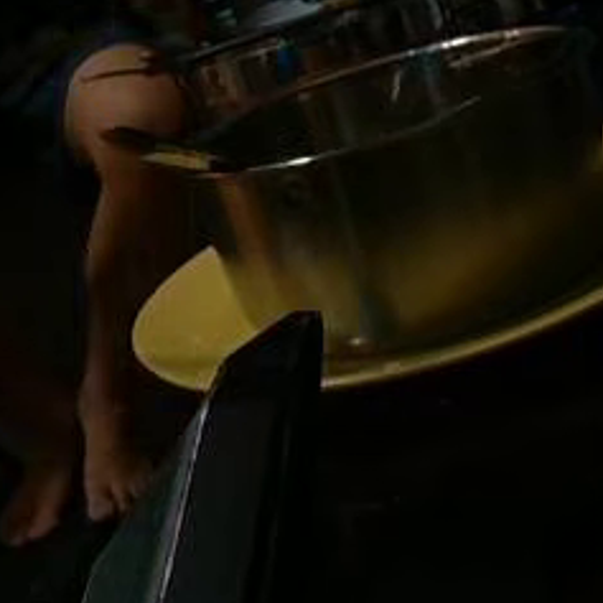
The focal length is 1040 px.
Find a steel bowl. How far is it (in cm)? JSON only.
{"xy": [400, 181], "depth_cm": 28.7}
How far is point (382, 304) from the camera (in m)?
0.298
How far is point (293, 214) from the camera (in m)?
0.295
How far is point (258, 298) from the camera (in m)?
0.322
